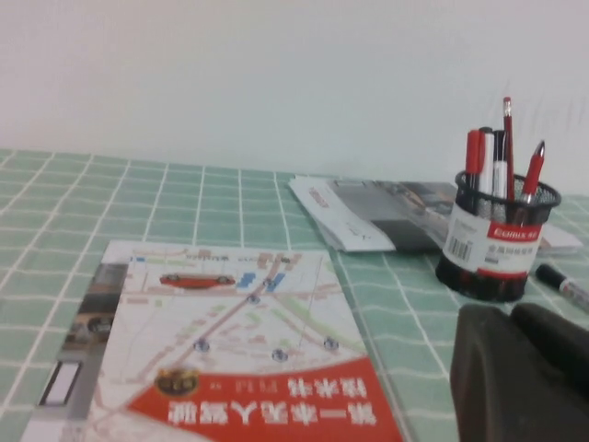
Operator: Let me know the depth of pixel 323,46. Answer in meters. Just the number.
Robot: 0.71
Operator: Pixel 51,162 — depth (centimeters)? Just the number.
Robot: 72
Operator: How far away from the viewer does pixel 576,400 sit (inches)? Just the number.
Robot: 3
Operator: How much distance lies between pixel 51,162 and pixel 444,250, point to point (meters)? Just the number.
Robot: 0.50
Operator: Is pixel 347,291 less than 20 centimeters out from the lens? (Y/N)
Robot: N
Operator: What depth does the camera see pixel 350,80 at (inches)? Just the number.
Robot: 29
